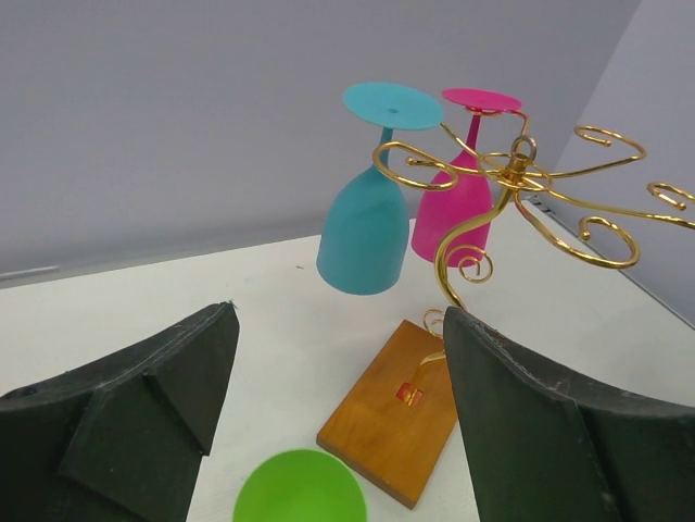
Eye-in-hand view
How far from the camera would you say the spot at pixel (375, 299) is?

25 inches

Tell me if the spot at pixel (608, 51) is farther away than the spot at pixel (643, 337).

yes

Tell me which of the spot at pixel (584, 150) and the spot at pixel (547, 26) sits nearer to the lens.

the spot at pixel (547, 26)

